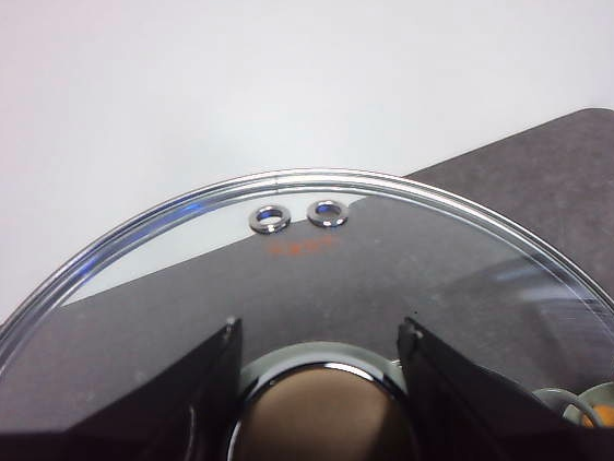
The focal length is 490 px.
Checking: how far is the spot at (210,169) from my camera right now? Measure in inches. approx. 30.3 in
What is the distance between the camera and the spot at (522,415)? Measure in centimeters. approx. 8.1 cm
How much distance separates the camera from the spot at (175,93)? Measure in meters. approx. 0.700 m
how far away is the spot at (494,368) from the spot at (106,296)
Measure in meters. approx. 0.560 m
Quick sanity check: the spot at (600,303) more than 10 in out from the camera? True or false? false
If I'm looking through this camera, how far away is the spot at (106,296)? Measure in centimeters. approx. 76.5 cm
